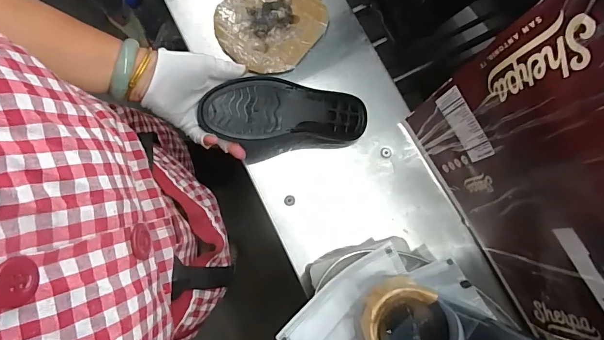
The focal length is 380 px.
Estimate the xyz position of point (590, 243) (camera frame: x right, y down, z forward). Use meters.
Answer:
(0.240, 0.061, 0.348)

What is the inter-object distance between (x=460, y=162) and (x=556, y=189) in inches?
4.93

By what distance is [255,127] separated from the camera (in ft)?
1.50

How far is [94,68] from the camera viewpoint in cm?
36.7

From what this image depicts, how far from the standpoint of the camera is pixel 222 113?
0.44 meters

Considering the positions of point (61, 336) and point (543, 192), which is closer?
point (61, 336)

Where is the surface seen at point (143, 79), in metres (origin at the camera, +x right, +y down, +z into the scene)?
(-0.171, -0.098, 0.393)

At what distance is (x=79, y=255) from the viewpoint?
207mm

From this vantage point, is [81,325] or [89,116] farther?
[89,116]

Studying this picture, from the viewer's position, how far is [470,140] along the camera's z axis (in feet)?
1.41

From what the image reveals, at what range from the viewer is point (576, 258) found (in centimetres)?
37.0

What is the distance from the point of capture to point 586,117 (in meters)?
0.30

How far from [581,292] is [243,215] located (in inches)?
39.97

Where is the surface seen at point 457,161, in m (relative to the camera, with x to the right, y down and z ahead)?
(0.183, -0.011, 0.474)

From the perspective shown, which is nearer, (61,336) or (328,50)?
(61,336)

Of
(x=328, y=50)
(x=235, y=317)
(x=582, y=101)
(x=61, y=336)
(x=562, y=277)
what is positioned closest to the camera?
(x=61, y=336)

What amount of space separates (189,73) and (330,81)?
239mm

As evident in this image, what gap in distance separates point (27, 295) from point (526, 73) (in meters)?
0.38

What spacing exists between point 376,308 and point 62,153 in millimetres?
338

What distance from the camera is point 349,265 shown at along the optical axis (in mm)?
472

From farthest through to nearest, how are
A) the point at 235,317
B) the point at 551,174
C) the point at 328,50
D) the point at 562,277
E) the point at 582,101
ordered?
the point at 235,317, the point at 328,50, the point at 562,277, the point at 551,174, the point at 582,101

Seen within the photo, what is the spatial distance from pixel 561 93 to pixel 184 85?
34.5 cm

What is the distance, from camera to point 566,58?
0.30m
